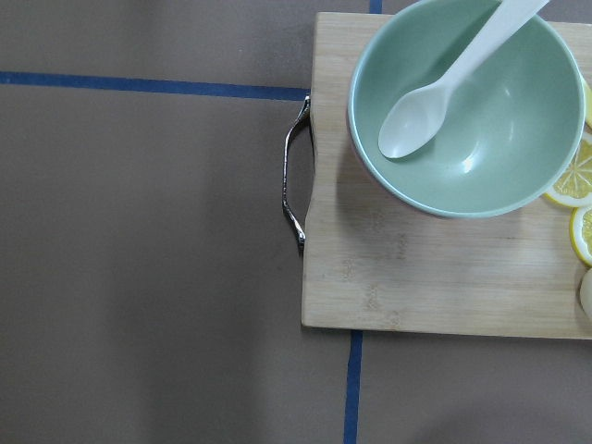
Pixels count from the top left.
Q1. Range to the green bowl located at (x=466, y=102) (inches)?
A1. ~11.9 in

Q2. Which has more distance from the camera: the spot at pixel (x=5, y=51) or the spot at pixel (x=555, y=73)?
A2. the spot at pixel (x=5, y=51)

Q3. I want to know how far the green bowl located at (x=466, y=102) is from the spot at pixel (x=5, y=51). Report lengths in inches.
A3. ~14.2 in

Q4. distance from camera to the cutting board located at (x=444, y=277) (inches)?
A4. ~12.6 in

